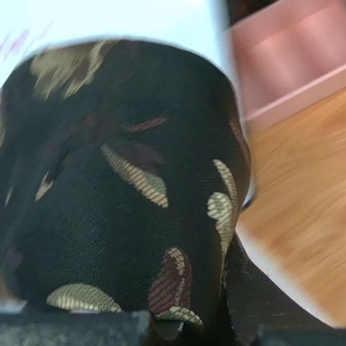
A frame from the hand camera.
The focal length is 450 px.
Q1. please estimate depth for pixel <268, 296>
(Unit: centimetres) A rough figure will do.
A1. Its depth is about 9 cm.

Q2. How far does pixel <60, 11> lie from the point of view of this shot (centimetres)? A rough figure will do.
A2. I'd say 44 cm.

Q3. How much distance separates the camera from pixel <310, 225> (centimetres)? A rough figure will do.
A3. Its depth is about 52 cm.

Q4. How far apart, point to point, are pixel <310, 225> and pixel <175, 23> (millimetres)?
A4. I get 275 mm.

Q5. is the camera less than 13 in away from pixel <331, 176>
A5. no

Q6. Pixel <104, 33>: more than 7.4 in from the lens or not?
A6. yes

